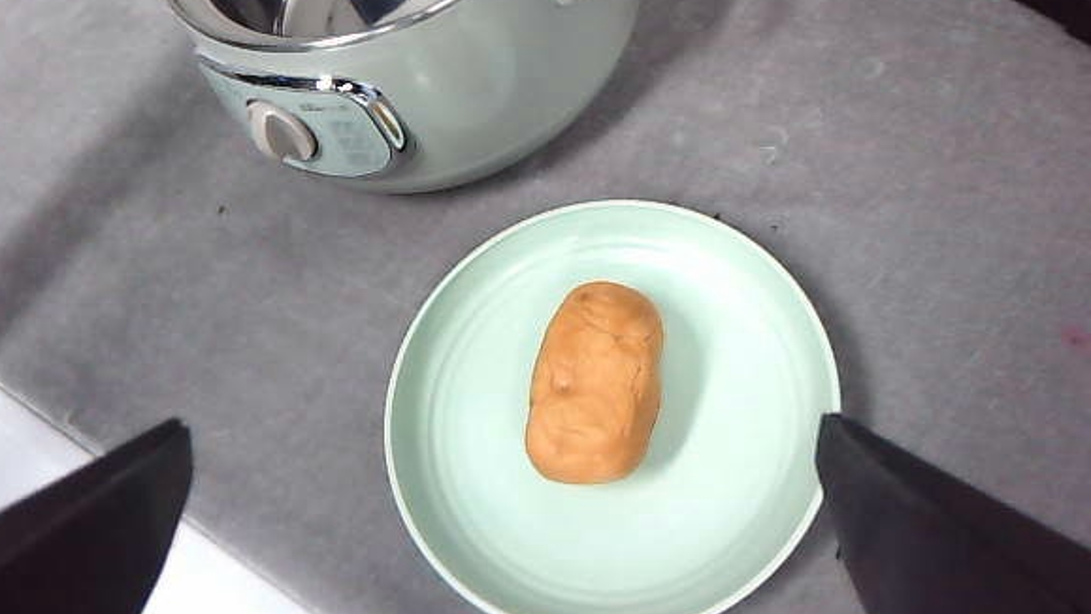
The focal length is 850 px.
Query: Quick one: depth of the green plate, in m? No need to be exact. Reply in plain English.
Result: The green plate sits about 0.35 m away.
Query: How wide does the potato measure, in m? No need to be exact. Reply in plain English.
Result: Maybe 0.05 m.
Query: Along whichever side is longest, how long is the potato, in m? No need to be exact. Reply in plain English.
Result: It measures roughly 0.08 m.
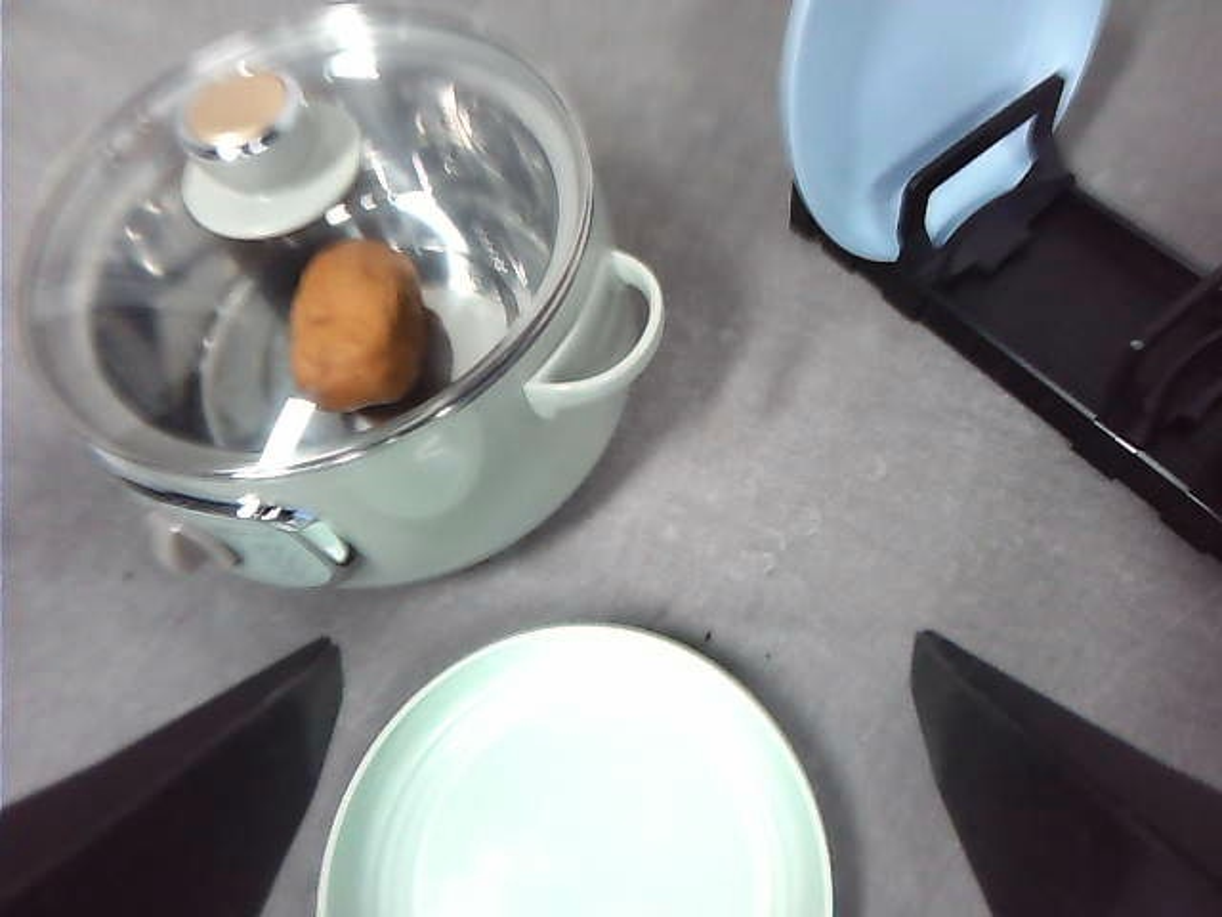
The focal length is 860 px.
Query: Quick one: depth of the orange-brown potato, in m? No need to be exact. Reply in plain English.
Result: The orange-brown potato sits about 0.38 m away.
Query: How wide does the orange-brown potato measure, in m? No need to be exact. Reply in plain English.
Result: Maybe 0.06 m.
